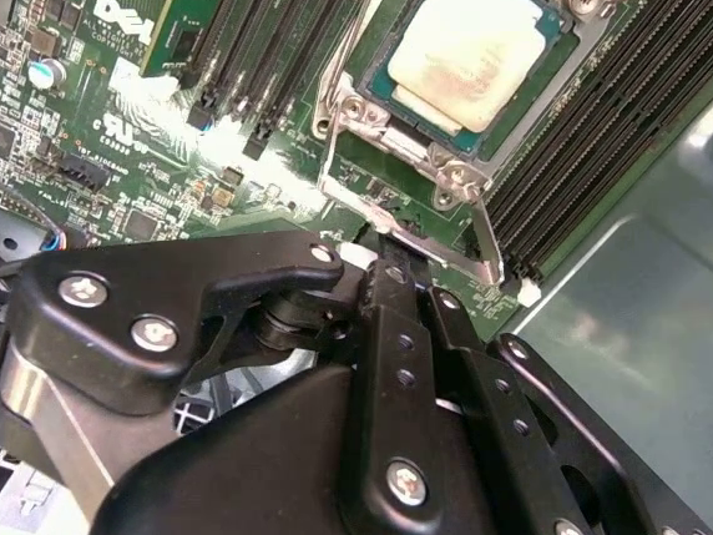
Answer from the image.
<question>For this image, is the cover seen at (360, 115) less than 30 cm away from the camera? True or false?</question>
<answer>true</answer>
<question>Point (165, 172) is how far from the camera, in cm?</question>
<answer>approximately 19.0 cm</answer>
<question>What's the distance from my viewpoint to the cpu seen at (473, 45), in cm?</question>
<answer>approximately 16.3 cm</answer>
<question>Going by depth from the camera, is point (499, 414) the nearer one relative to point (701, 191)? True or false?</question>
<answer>true</answer>
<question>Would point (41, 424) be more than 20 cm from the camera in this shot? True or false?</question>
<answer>false</answer>
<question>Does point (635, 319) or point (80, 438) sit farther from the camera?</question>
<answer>point (635, 319)</answer>
